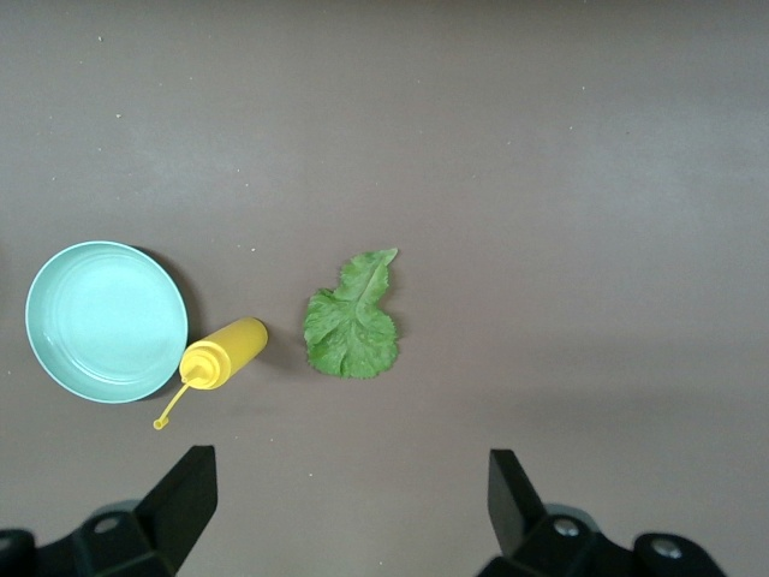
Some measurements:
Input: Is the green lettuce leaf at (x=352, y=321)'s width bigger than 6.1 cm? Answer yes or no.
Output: Yes
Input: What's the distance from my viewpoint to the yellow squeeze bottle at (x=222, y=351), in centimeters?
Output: 43.8 cm
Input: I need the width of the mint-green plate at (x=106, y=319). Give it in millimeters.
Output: 200 mm
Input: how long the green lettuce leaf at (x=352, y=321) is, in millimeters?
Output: 144 mm
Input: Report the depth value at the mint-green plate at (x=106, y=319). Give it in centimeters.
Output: 57.4 cm
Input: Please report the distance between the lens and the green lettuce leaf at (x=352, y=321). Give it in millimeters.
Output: 556 mm
